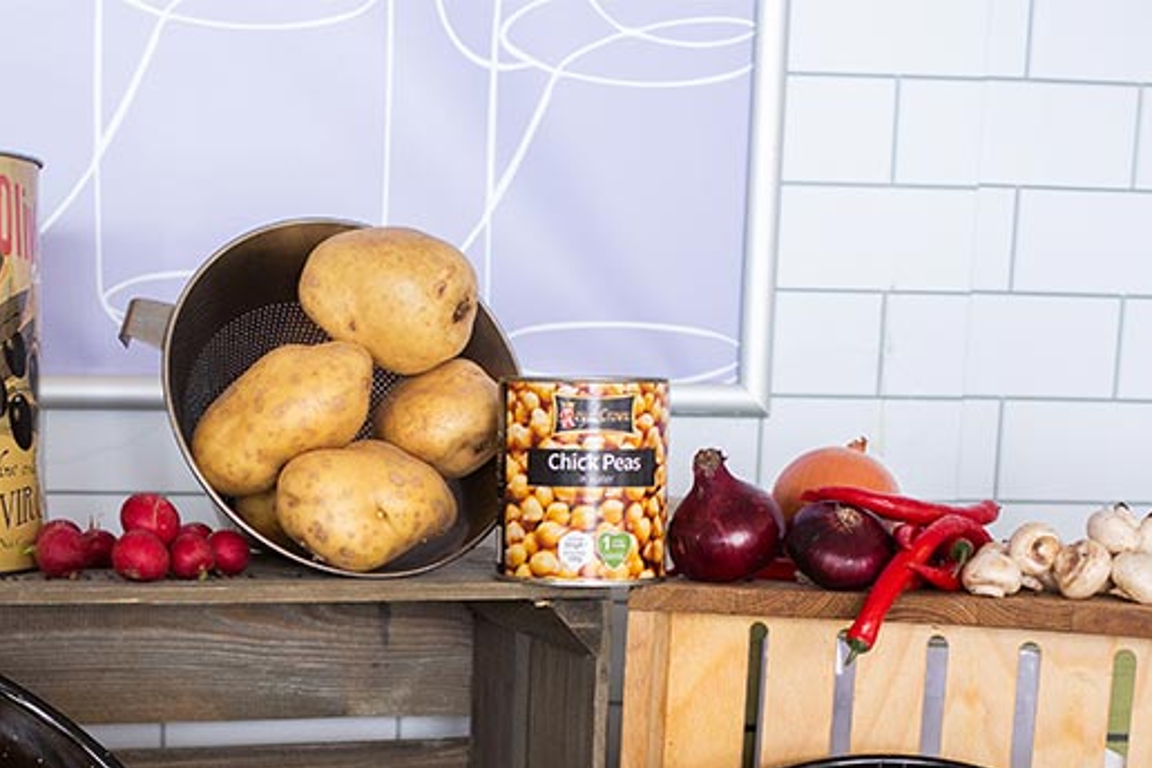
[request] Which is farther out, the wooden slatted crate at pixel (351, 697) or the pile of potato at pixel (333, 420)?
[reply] wooden slatted crate
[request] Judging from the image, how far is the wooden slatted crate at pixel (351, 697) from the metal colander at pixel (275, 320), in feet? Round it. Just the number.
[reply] 1
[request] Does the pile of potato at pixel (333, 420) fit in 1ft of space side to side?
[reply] yes
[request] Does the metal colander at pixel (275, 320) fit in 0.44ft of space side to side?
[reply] no
